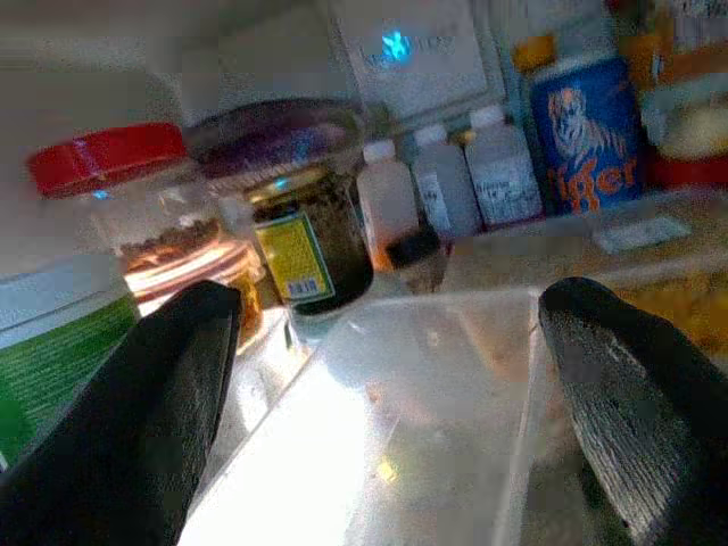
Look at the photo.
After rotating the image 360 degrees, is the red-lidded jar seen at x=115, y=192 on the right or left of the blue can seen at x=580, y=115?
left
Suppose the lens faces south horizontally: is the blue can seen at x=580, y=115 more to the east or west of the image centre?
west
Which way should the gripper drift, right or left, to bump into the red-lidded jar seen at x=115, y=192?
left
